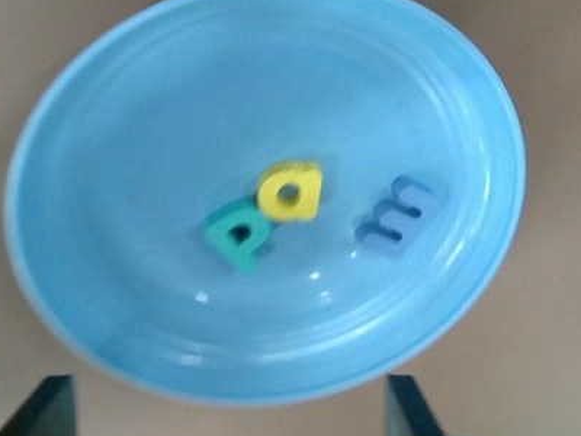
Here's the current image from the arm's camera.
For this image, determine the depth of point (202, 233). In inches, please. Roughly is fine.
Maybe 9 in.
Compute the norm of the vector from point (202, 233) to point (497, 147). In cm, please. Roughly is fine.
approx 12 cm
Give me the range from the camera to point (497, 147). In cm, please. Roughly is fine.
It's roughly 22 cm from the lens.
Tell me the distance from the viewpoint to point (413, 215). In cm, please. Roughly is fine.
About 25 cm from the camera.
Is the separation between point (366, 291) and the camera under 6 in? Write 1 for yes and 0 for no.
0
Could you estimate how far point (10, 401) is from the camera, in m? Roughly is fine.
I'd estimate 0.28 m.
